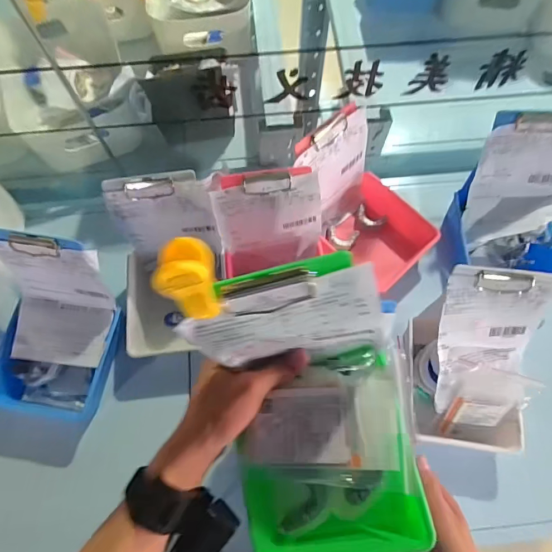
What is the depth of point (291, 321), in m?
0.296
